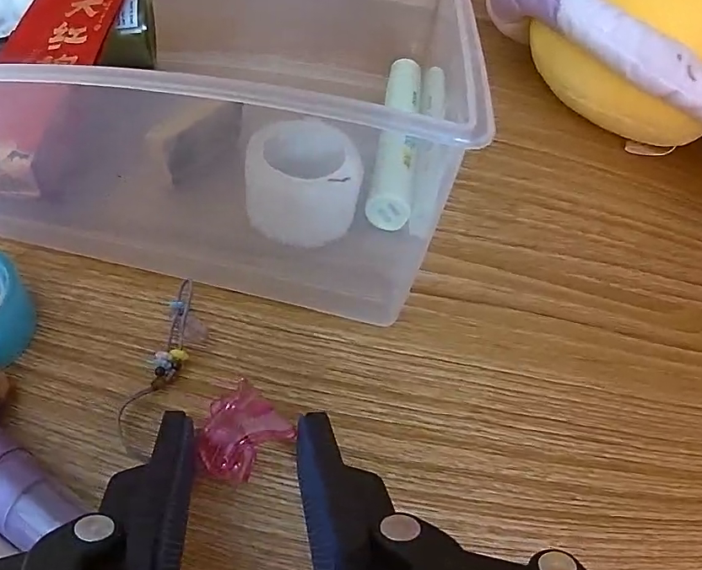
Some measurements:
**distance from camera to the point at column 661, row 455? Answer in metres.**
That's 0.139 metres.

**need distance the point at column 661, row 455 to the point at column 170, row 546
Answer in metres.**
It comes to 0.147 metres.

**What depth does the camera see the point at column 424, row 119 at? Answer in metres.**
I'd estimate 0.099 metres.

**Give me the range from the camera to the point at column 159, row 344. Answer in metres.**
That's 0.142 metres.

